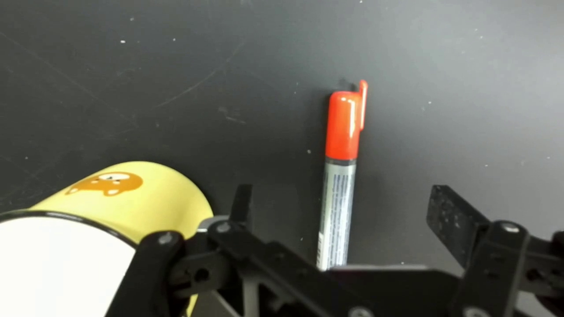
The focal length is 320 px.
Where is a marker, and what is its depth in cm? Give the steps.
Position in the image: (347, 101)
Edges: (324, 173), (354, 176)
Span in the image = √((354 − 324)² + (176 − 173)²) = 30 px
Actual span ≈ 1.7 cm
Distance from the camera = focal length × actual span ÷ span in the image = 320 × 1.7 ÷ 30 = 18.1 cm
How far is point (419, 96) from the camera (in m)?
0.18
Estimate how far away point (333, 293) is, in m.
0.08
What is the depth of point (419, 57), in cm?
17.8
